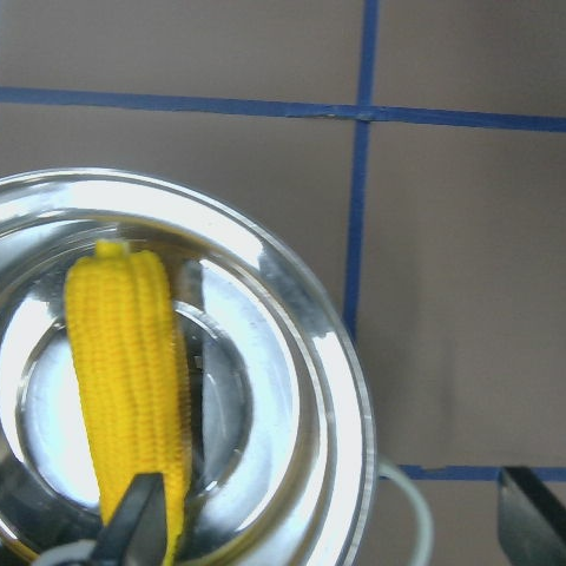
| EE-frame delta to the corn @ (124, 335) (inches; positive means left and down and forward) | 3.8, -0.8, 4.8 |
